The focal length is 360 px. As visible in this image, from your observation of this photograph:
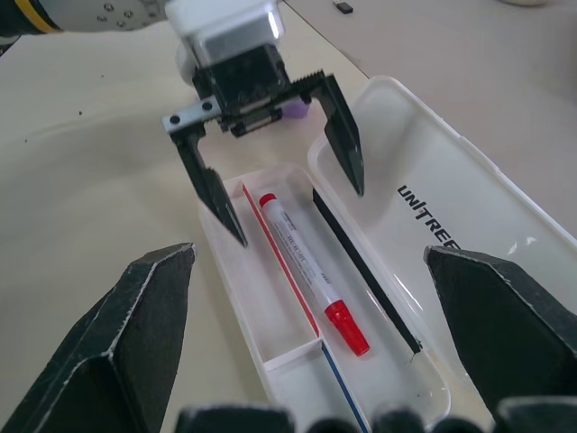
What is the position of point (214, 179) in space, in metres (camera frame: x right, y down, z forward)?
(-0.042, -0.021, 0.205)

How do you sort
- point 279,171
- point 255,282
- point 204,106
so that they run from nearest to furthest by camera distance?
point 204,106 < point 255,282 < point 279,171

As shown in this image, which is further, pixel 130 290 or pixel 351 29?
pixel 351 29

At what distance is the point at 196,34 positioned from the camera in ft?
0.53

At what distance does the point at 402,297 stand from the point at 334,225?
6.6 centimetres

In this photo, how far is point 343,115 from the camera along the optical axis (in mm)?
218

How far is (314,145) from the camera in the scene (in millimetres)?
277

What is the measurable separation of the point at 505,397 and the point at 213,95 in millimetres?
175

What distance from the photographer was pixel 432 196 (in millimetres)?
213

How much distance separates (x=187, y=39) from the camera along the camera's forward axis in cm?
16.5

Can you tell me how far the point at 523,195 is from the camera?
0.18m

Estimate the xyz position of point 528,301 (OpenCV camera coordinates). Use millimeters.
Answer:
(45, 16, 66)

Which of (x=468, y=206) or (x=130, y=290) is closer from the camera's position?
(x=130, y=290)

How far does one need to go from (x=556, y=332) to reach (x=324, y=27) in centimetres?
46.7

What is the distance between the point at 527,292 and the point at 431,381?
0.491 ft

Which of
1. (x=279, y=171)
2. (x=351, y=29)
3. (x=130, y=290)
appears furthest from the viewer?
(x=351, y=29)

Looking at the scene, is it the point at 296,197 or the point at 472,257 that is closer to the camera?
the point at 472,257

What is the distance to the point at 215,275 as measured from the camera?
0.24 metres

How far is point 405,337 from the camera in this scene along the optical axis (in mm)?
204

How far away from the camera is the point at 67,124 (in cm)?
32.9

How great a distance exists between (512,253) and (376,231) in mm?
79

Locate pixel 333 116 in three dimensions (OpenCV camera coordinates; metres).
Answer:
(0.029, -0.062, 0.222)

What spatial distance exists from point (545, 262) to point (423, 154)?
0.09 meters
